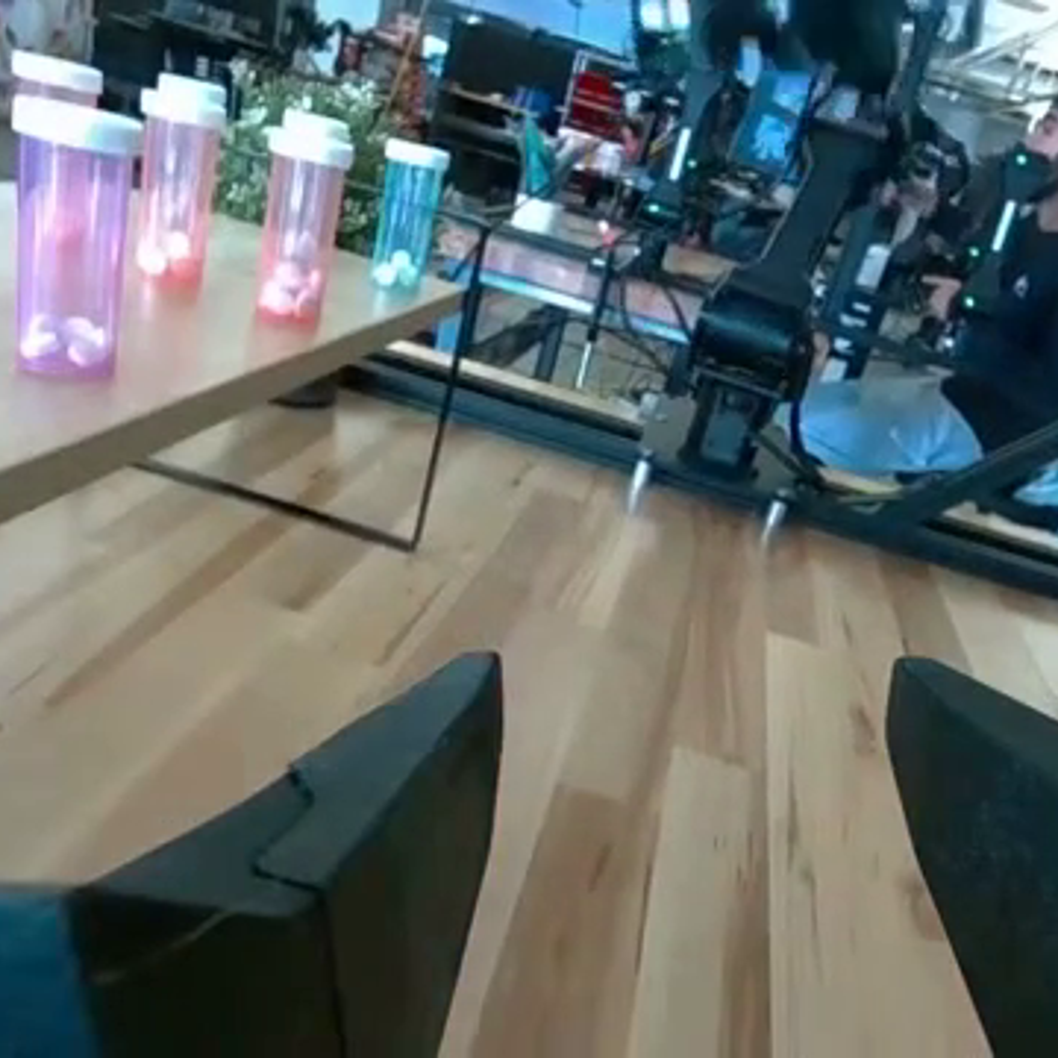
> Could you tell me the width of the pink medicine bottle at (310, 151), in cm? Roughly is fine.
Something like 2 cm.
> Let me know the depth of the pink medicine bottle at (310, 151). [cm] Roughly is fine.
Its depth is about 31 cm.
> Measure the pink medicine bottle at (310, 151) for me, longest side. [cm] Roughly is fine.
I'd guess 6 cm.
